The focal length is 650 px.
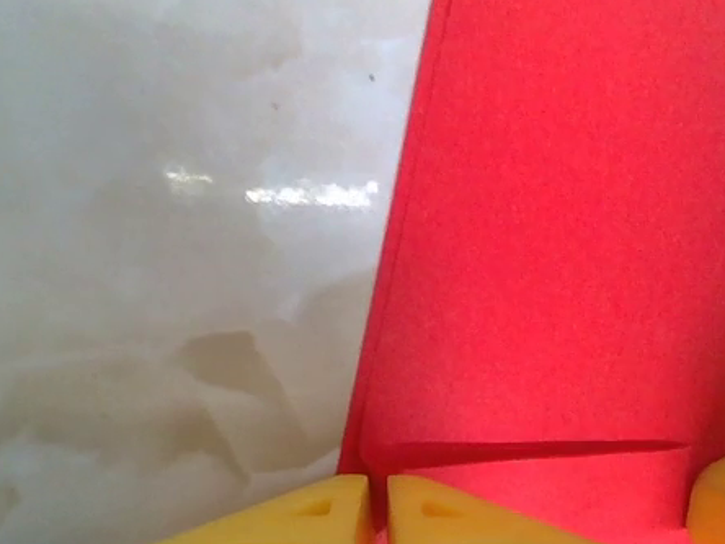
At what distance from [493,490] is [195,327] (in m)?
0.06

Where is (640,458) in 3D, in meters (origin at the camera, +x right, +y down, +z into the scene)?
(0.053, 0.036, 0.122)

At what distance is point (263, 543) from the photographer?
71 mm

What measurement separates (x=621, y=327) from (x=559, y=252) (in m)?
0.02

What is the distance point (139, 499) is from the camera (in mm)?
79

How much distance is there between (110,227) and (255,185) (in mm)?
17

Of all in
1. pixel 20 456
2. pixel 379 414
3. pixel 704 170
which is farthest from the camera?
pixel 704 170

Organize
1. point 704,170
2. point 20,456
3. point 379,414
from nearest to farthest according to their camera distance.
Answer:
point 20,456 < point 379,414 < point 704,170

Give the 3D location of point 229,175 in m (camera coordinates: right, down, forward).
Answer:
(-0.016, -0.011, 0.076)

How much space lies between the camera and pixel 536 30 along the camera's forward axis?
3.59 inches

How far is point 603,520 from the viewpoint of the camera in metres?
0.12

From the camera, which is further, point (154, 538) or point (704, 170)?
point (704, 170)

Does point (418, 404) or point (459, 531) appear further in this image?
point (418, 404)

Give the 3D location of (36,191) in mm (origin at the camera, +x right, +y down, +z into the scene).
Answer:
(-34, -8, 67)

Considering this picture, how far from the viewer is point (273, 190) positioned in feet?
0.26

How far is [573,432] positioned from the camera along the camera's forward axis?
0.367ft

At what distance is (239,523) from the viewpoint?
7.5cm

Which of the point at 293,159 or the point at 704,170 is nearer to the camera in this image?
the point at 293,159

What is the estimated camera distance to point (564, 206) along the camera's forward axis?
0.330ft

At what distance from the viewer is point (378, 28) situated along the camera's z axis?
81 millimetres

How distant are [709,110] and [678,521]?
0.272 ft

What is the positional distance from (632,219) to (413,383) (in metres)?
0.05

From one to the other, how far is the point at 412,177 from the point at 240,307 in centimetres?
2.9
